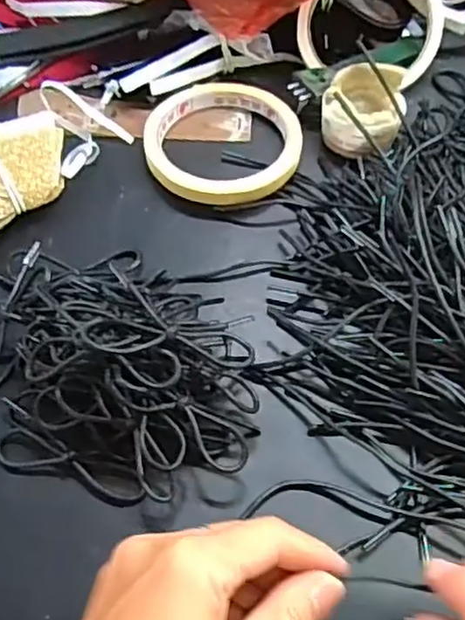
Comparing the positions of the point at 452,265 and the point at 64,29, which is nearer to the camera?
the point at 452,265

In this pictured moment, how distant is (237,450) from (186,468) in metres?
0.026

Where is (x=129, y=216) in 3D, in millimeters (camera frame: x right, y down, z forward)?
(-60, -54, 389)

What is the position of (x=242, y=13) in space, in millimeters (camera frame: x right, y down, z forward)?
(7, -184, 420)

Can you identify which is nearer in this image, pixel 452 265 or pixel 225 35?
pixel 452 265

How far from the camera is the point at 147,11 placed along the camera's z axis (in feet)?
1.452

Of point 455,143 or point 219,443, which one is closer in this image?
point 219,443

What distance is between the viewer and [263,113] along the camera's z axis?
16.67 inches

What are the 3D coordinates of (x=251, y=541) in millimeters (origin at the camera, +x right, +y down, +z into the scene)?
(6, 80, 220)

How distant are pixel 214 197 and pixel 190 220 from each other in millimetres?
19

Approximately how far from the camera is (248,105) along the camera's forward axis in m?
0.426

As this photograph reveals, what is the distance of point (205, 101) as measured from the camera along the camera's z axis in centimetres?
42.7

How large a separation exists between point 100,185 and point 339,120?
0.484 ft

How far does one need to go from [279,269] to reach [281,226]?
31 millimetres

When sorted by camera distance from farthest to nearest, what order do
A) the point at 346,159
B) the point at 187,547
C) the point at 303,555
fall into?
the point at 346,159 > the point at 303,555 > the point at 187,547

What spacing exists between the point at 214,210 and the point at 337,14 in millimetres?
180

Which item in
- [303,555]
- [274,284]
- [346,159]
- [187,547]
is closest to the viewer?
[187,547]

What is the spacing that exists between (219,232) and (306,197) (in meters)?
0.056

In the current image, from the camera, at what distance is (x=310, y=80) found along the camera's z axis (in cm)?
41.3

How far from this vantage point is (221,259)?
376 millimetres

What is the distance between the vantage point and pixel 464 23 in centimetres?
44.5

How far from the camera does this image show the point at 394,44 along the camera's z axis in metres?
0.453

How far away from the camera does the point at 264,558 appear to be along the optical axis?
0.221m
